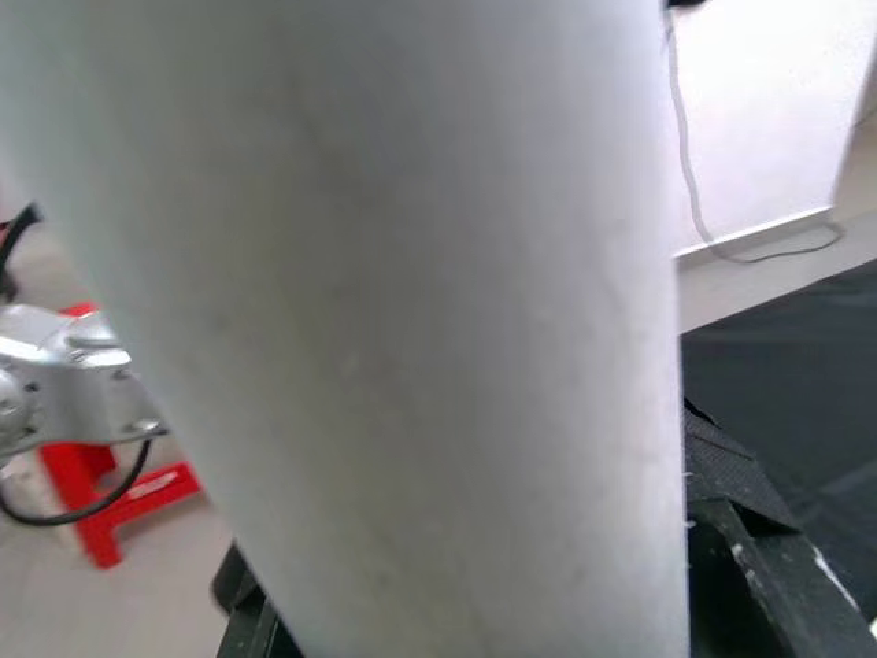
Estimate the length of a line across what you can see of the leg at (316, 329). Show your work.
True size ≈ 5.6 cm
Endpoints: (115, 329), (677, 329)
Size in the image = 677 − 115 = 562 px
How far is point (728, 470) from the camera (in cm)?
7.0
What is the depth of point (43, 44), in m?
0.041
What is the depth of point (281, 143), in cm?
4.2
